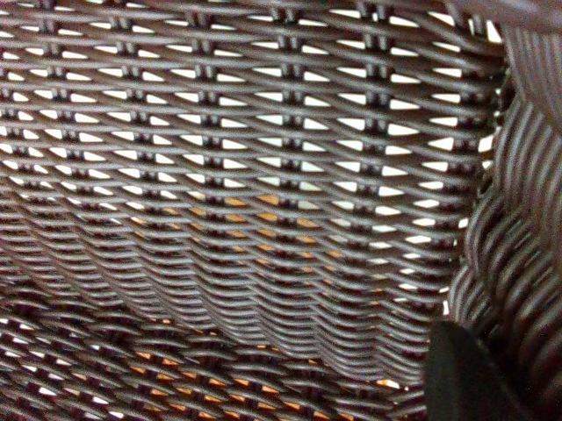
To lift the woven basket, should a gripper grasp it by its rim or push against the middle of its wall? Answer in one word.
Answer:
Rim
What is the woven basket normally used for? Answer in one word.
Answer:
Storage
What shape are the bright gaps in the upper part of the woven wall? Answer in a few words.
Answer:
Small pointed slits
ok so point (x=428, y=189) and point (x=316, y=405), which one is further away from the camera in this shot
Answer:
point (x=316, y=405)
